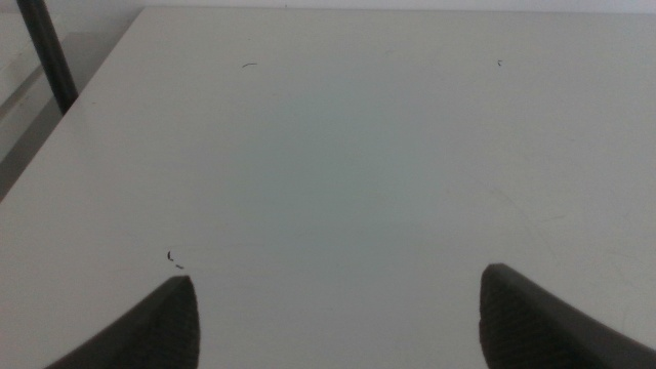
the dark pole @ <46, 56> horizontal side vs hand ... left
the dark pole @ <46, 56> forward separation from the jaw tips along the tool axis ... 299mm
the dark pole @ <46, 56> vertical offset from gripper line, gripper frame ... up: 33mm
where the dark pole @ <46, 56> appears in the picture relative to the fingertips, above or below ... above
